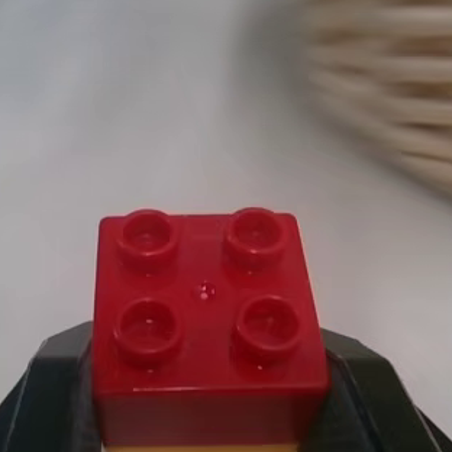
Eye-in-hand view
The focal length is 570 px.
true width of the small red cube: 3.1 cm
the small red cube distance from lens: 7.8 cm
